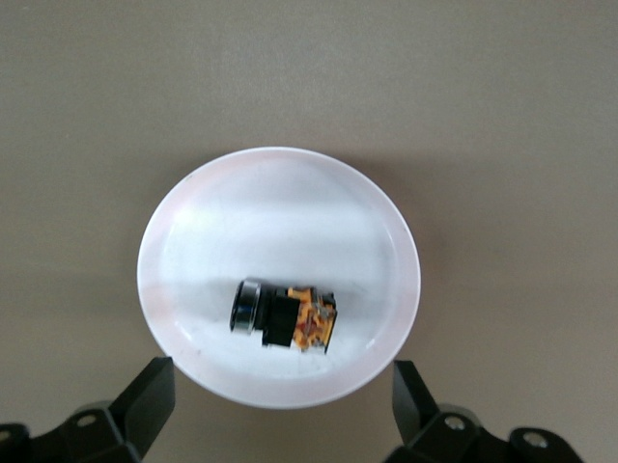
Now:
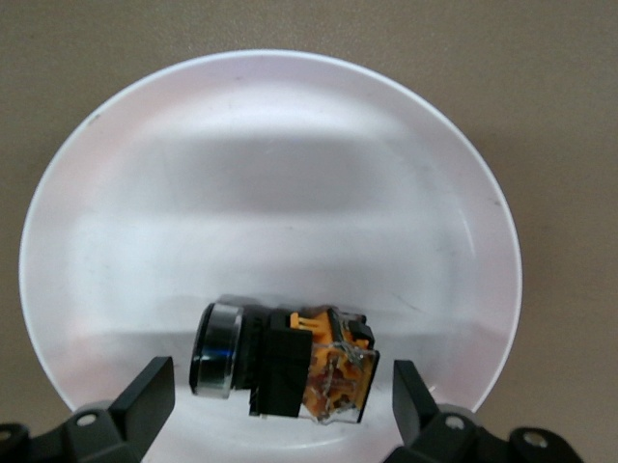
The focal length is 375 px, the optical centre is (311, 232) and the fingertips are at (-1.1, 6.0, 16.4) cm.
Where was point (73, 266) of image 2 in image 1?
[162, 256]
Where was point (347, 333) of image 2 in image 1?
[320, 300]
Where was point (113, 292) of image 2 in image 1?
[183, 271]
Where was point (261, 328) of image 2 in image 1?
[270, 296]
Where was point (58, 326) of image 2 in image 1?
[152, 289]
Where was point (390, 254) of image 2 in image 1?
[348, 255]
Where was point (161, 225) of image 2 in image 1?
[215, 234]
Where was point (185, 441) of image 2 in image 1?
[221, 364]
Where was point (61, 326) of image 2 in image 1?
[153, 289]
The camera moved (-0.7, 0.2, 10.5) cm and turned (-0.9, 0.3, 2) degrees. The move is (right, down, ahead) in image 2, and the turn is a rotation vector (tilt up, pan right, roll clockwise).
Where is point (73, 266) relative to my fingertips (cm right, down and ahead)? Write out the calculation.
Match in image 1: (162, 256)
Lens distortion: small
Without the rotation = (162, 256) rotated by (0.9, -0.3, -2) degrees = (161, 255)
Parallax in x = 161 - 73 = 88 px
Pixels from centre = 161 - 311 = -150 px
Depth = (focal length × move right - pixels from centre × move ahead) / parallax = (375 × (-0.7) - (-150) × 10.5) / 88 = (-262.5 - (-1575)) / 88 = 1312.5 / 88 = 14.9 cm
Right of the camera = (x - centre x) × depth / focal length = (73 - 311) × 14.9 / 375 = -9.5 cm
Down from the camera = (y - centre y) × depth / focal length = (266 - 232) × 14.9 / 375 = 1.4 cm
Offset = (right, down, depth) - fingertips = (-9.5, 1.4, 14.9) - (-1.1, 6.0, 16.4) = (-8.4, -4.6, -1.5) cm
Between the fingers? no
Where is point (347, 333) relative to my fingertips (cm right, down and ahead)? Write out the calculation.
Match in image 1: (320, 300)
Lens distortion: small
Without the rotation = (320, 300) rotated by (0.9, -0.3, -2) degrees = (320, 294)
Parallax in y = 294 - 333 = -39 px
Pixels from centre = 294 - 232 = 62 px
Depth = (focal length × move down - pixels from centre × move ahead) / parallax = (375 × 0.2 - 62 × 10.5) / (-39) = (75 - 651) / (-39) = -576 / (-39) = 14.8 cm
Right of the camera = (x - centre x) × depth / focal length = (347 - 311) × 14.8 / 375 = 1.4 cm
Down from the camera = (y - centre y) × depth / focal length = (333 - 232) × 14.8 / 375 = 4.0 cm
Offset = (right, down, depth) - fingertips = (1.4, 4.0, 14.8) - (-1.1, 6.0, 16.4) = (2.5, -2.0, -1.6) cm
Between the fingers? no
